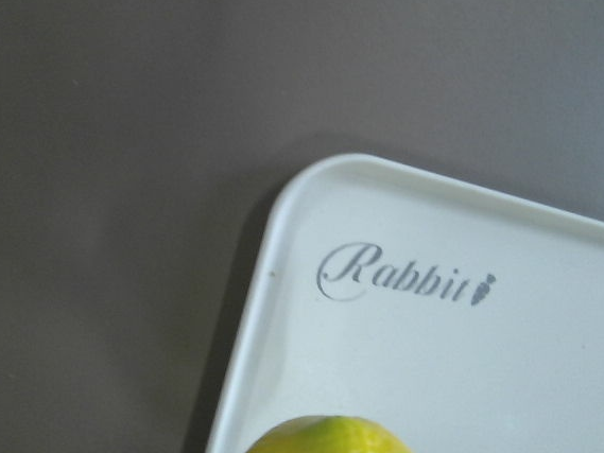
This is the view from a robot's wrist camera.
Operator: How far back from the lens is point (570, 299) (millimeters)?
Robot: 251
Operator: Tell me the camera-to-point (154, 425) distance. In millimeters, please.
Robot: 198
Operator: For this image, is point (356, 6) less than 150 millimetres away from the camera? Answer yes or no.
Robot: no
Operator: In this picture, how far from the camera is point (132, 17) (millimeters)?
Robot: 174
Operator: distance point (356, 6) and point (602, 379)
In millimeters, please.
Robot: 230
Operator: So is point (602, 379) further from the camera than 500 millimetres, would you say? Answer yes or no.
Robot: no
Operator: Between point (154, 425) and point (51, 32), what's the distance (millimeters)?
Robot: 153
